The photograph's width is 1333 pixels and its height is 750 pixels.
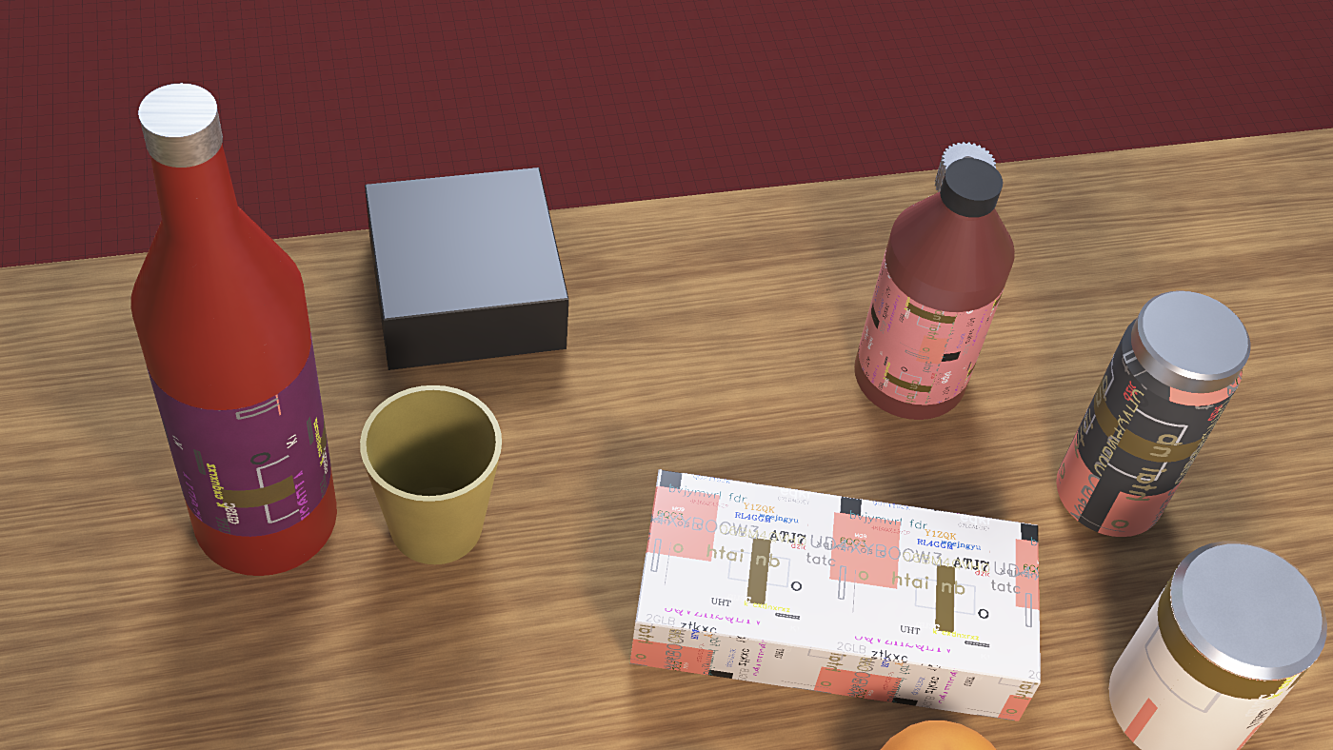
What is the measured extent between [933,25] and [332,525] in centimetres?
177.2

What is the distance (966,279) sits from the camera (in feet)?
2.859

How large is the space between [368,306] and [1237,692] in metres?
0.526

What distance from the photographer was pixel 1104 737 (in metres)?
0.854

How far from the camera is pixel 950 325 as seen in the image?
897 mm

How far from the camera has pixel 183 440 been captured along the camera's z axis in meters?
0.782

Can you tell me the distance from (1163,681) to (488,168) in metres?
1.546

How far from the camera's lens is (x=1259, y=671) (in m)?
0.761

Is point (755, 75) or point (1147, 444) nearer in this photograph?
point (1147, 444)

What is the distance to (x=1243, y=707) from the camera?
2.575 ft

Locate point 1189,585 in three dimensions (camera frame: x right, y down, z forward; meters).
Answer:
(0.247, 0.100, 0.784)

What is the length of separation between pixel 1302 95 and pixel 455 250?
6.034 feet

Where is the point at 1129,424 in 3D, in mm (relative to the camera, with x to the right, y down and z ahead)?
(238, 26, 850)

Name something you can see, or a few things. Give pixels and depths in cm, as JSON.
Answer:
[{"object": "cup", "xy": [432, 462], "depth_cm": 89.4}, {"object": "bottle", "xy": [229, 354], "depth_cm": 72.4}]

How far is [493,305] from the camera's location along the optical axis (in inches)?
36.69

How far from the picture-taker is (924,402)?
37.51 inches

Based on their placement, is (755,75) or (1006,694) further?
(755,75)
